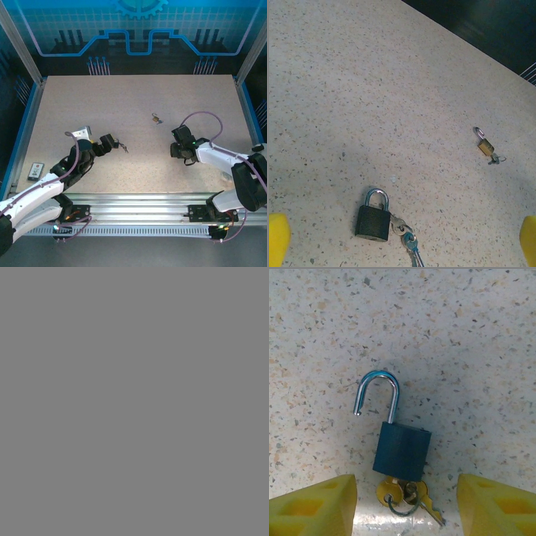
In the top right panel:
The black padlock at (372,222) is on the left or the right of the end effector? Left.
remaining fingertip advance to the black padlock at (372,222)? 0.094 m.
